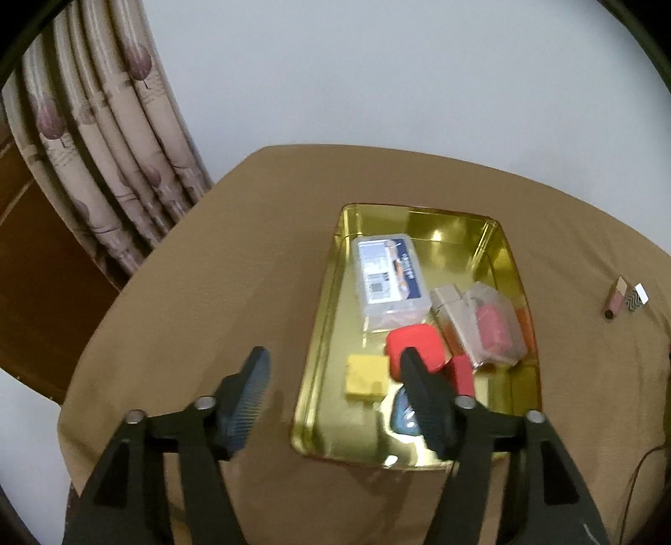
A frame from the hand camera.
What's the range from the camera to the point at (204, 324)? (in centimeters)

25.4 centimeters.

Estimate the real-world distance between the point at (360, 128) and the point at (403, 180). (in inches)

Around 7.5 inches.

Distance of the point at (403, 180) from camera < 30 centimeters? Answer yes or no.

No

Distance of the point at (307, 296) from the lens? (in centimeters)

Its depth is about 26.2 centimeters.

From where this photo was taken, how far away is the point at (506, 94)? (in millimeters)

I'd estimate 291 millimeters.

